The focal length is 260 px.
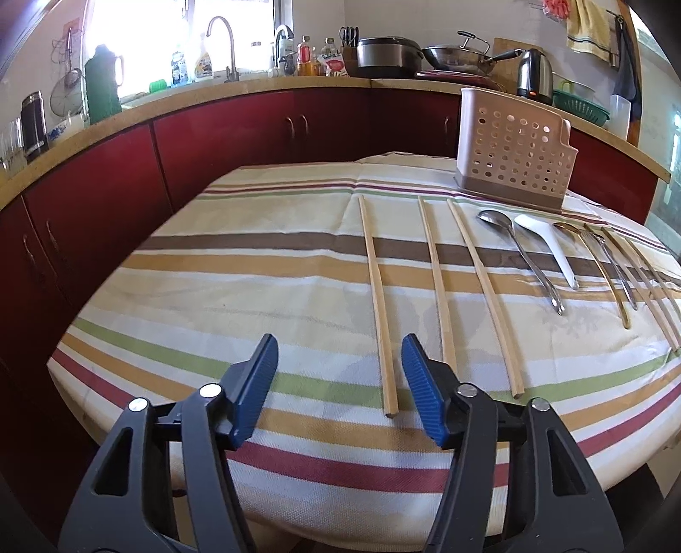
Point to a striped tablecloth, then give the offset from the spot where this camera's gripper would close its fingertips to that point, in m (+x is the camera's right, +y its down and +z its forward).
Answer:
(256, 272), offset (-0.066, -0.036, 0.068)

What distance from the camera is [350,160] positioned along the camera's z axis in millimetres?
921

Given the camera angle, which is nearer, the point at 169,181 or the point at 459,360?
the point at 459,360

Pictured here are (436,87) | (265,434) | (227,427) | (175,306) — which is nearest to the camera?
(227,427)

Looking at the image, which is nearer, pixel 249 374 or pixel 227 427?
pixel 227 427

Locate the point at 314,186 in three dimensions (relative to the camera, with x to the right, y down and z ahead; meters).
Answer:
(-0.035, -0.116, 0.333)

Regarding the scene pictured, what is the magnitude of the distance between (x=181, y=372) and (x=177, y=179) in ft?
1.74

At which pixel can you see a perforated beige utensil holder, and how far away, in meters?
(511, 166), 0.274 meters

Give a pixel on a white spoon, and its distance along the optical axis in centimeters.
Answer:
[557,248], 19.5 centimeters

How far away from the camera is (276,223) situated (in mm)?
259

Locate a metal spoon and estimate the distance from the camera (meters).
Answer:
(522, 260), 0.200 meters

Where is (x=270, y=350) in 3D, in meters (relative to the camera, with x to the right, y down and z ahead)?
(-0.028, 0.030, 0.099)

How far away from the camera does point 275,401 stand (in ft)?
0.39

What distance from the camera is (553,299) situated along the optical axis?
0.523 ft

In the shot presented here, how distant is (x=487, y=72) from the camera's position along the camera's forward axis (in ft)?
2.33

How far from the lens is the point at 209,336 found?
0.15 meters

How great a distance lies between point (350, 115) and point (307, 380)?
93.2cm

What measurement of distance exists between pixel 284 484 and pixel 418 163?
1.711 ft

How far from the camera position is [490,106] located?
0.768ft

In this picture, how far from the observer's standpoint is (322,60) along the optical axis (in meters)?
0.93

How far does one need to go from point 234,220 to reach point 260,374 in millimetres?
230
